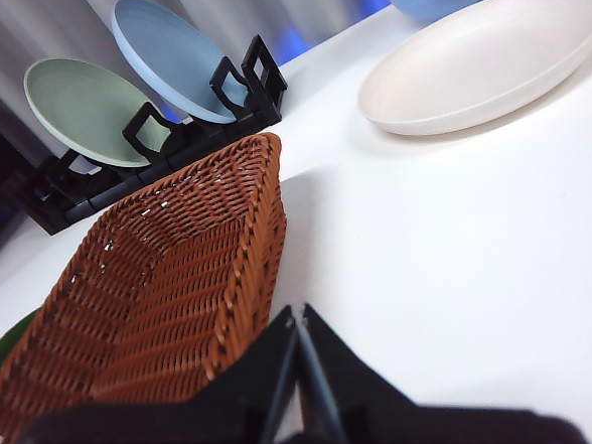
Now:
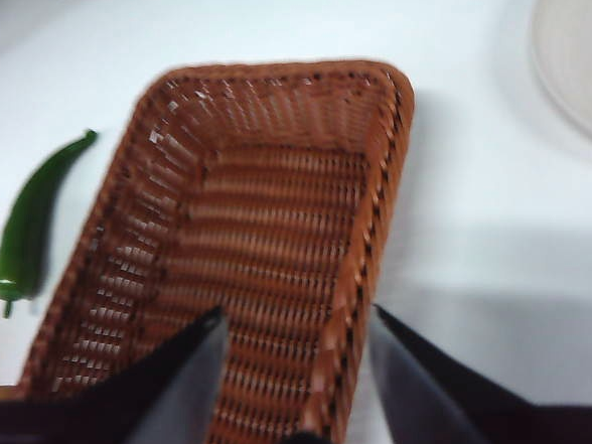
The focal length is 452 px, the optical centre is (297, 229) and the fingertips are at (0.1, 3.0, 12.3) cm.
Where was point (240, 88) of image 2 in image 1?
[168, 192]
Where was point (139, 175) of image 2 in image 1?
[93, 271]
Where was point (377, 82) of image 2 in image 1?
[256, 142]
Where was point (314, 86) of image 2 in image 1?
[218, 167]
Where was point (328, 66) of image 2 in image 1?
[225, 148]
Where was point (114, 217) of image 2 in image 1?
[67, 300]
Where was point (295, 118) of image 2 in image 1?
[212, 201]
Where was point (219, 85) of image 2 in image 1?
[154, 196]
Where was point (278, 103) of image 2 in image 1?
[198, 194]
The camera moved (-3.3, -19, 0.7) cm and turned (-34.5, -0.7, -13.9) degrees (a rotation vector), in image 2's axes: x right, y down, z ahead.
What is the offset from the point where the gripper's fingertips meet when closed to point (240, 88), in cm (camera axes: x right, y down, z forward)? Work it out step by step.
Match in image 1: (168, 192)
Lens distortion: small
With the camera's turn undone = (168, 192) rotated by (34.5, 0.7, 13.9) degrees = (192, -180)
Shift in y = -180 - 88 = -268 px
Pixels from centre = -180 - 229 = -409 px
Depth = (focal length · move down - pixels from centre · move ahead) / shift = (452 · (-19) - (-409) · 0.7) / (-268) = (-8588 - (-286.3)) / (-268) = -8301.7 / (-268) = 31.0 cm
Right of the camera = (x - centre x) · depth / focal length = (240 - 297) · 31.0 / 452 = -3.9 cm
Down from the camera = (y - centre y) · depth / focal length = (88 - 229) · 31.0 / 452 = -9.7 cm
From the fingertips = (right, down, depth) - fingertips = (-3.9, -9.7, 31.0) - (0.1, 3.0, 12.3) = (-4.0, -12.7, 18.7) cm
Is that point where the fingertips would close? no
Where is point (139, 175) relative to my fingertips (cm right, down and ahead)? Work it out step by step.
Match in image 1: (93, 271)
Lens distortion: small
With the camera's turn undone = (93, 271) rotated by (34.5, 0.7, 13.9) degrees = (97, -84)
Shift in y = -84 - 175 = -259 px
Pixels from centre = -84 - 229 = -313 px
Depth = (focal length · move down - pixels from centre · move ahead) / shift = (452 · (-19) - (-313) · 0.7) / (-259) = (-8588 - (-219.1)) / (-259) = -8368.9 / (-259) = 32.3 cm
Right of the camera = (x - centre x) · depth / focal length = (139 - 297) · 32.3 / 452 = -11.3 cm
Down from the camera = (y - centre y) · depth / focal length = (175 - 229) · 32.3 / 452 = -3.9 cm
From the fingertips = (right, down, depth) - fingertips = (-11.3, -3.9, 32.3) - (0.1, 3.0, 12.3) = (-11.4, -6.9, 20.0) cm
Is that point where the fingertips would close? no
